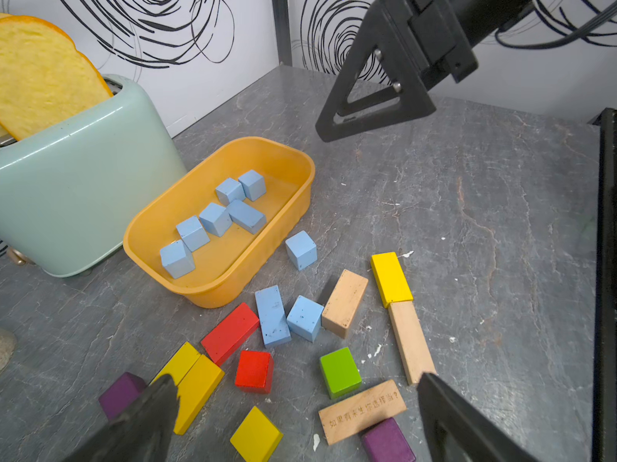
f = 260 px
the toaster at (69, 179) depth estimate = 27.7 cm
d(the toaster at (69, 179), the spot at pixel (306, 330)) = 30.5 cm
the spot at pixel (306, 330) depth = 26.0 cm
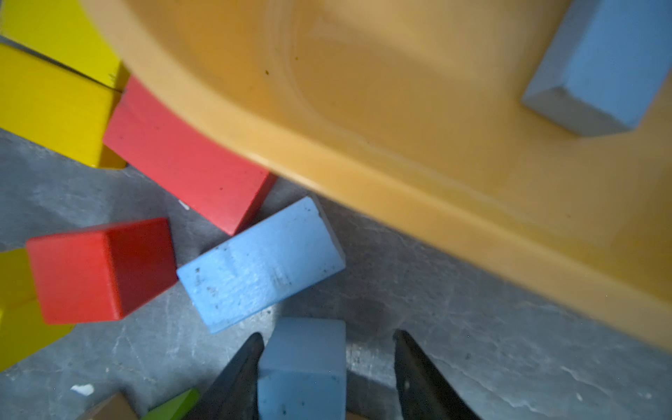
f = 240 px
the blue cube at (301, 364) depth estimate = 7.7 cm
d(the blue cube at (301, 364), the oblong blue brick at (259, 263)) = 3.5 cm
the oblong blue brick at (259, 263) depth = 8.8 cm
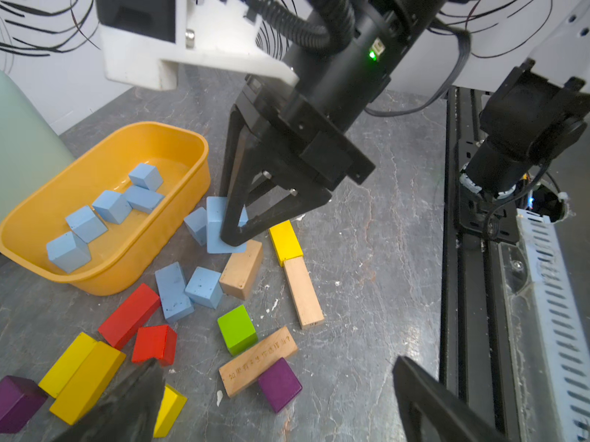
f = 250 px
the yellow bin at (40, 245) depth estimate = 28.6 cm
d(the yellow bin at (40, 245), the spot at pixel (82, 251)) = 5.8 cm
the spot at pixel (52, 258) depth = 26.8 cm
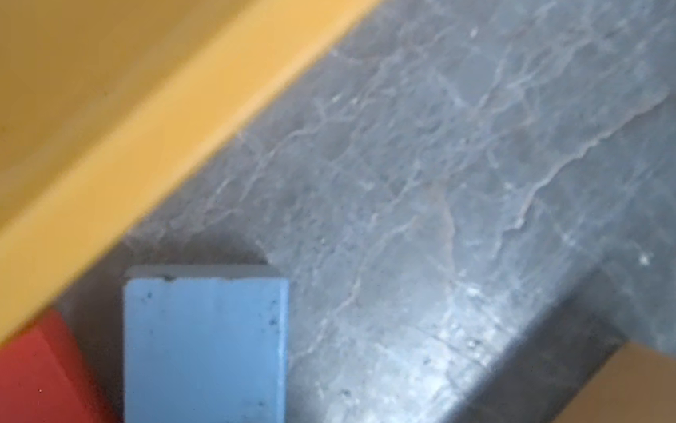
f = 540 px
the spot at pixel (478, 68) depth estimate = 11.6 cm
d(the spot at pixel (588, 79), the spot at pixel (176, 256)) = 8.9 cm
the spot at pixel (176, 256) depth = 10.0 cm
